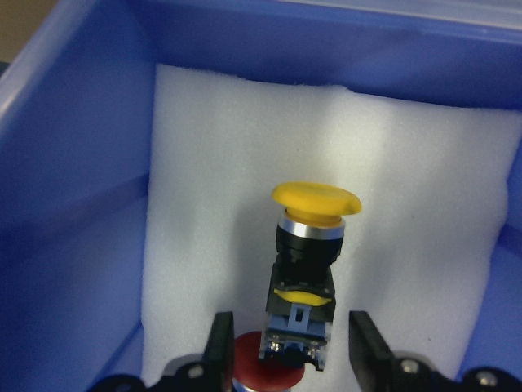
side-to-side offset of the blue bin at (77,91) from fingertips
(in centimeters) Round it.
7 to the left
